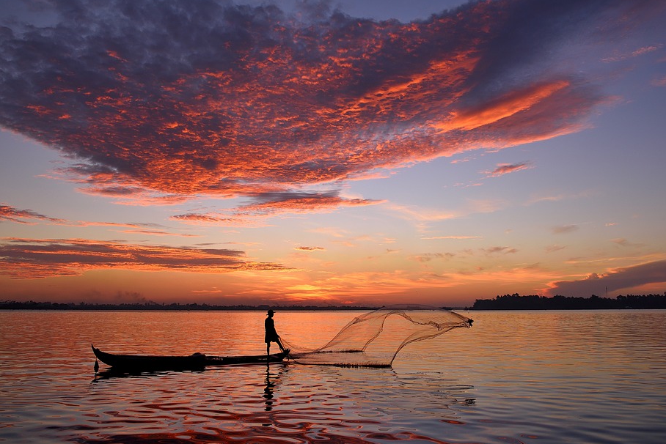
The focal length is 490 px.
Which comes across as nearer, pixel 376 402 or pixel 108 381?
pixel 376 402

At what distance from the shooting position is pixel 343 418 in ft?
47.7

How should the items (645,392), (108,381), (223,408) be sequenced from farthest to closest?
1. (108,381)
2. (645,392)
3. (223,408)

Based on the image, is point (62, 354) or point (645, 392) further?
point (62, 354)

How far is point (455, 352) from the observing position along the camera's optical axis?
119 ft

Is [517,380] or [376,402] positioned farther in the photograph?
[517,380]

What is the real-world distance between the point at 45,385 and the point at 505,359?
25.9 meters

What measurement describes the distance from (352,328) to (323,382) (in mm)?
4209

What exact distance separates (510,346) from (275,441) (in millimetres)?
34285

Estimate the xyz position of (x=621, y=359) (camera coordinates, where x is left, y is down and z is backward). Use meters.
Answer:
(-18.25, 8.72, -30.64)

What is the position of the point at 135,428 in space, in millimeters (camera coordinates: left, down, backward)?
(5348, 5626, -13316)

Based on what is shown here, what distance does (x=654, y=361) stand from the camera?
1157 inches

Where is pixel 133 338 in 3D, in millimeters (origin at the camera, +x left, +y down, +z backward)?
(23613, 13860, -58349)

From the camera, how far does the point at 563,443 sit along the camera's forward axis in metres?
12.1

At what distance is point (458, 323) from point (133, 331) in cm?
6361

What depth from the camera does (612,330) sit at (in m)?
64.3

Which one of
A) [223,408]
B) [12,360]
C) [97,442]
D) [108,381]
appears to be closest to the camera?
[97,442]

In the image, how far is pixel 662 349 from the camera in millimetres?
36886

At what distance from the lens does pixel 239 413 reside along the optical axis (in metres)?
15.4

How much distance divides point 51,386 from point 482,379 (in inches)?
758

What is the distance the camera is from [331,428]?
43.5 feet

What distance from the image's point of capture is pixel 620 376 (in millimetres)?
23335

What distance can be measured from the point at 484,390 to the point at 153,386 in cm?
1401
